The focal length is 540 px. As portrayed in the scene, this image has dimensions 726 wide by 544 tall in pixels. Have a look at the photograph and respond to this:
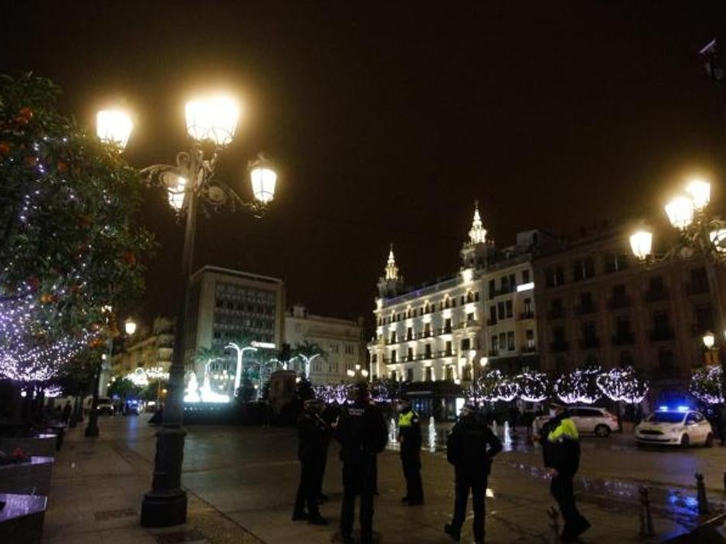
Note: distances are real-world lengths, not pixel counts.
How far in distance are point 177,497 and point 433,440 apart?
2000cm

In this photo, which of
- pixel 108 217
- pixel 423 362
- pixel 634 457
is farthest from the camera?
pixel 423 362

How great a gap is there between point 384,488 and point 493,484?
2.54 metres

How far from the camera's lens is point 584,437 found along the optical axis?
2886cm

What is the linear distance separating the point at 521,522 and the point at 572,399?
1495 inches

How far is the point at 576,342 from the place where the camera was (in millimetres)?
50222

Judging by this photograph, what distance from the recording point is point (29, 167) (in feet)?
16.6

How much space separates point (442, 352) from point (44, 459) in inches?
2419

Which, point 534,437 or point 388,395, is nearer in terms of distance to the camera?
point 534,437

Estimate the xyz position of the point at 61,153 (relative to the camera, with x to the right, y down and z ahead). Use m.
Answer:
(-3.04, -1.19, 5.42)

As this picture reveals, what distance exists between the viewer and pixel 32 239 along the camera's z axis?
212 inches

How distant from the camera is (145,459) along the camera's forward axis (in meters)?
17.1

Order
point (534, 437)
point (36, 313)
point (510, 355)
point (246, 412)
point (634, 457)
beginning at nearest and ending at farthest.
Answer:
point (36, 313) < point (534, 437) < point (634, 457) < point (246, 412) < point (510, 355)

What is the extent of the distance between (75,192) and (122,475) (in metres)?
10.1

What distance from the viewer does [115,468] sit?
14.8 meters

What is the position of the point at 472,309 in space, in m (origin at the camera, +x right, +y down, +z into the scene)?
(13.11, 4.45, 64.96)

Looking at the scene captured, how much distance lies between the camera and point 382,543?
281 inches

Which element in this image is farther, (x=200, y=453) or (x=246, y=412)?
(x=246, y=412)

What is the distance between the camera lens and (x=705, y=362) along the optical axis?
120 feet

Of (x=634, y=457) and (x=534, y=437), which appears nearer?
(x=534, y=437)

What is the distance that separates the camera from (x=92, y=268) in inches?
256

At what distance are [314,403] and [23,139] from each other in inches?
231

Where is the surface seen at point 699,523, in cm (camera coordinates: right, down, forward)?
(517, 386, 833)
